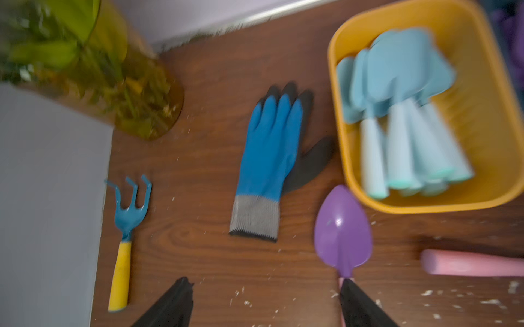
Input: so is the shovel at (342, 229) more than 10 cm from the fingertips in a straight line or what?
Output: Yes.
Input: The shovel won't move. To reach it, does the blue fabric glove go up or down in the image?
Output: Down.
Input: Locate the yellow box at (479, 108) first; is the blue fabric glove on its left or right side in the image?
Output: Left.
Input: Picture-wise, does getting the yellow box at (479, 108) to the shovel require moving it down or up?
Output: Down.
